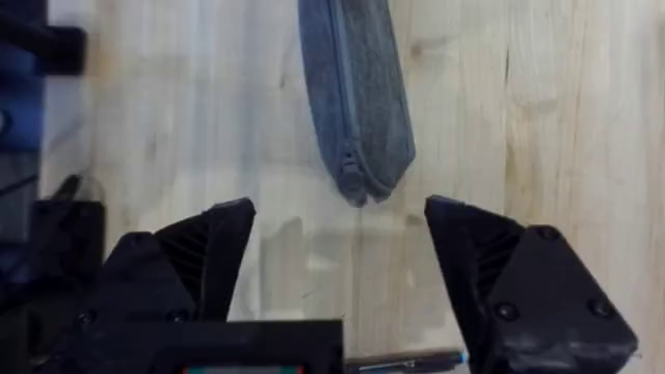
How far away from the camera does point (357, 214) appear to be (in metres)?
0.357

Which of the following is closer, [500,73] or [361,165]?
[361,165]

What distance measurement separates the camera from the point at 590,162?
347mm

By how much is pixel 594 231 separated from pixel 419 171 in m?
0.167

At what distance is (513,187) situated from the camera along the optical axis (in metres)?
0.350

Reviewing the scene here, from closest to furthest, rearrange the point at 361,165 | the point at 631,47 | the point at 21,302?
1. the point at 361,165
2. the point at 21,302
3. the point at 631,47

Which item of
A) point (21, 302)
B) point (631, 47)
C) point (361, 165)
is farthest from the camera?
point (631, 47)

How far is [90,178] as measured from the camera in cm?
37.2

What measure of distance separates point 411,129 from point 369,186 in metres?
0.100

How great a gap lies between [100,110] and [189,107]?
0.090 m

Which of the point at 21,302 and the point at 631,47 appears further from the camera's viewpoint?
the point at 631,47

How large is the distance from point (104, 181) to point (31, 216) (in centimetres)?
7.4

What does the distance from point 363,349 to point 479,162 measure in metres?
0.205

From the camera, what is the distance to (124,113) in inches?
14.62

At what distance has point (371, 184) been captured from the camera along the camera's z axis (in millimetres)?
280

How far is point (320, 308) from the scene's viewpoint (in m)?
0.357

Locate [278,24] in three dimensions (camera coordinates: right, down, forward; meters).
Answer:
(-0.056, -0.151, 0.365)

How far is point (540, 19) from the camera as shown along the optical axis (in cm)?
35.1

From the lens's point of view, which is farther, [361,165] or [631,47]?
[631,47]

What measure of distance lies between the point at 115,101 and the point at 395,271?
31.7 cm

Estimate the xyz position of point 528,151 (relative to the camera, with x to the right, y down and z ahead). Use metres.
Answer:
(0.176, -0.028, 0.350)

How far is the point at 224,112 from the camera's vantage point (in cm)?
36.6

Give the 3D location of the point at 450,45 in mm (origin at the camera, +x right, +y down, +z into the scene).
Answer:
(106, -127, 355)
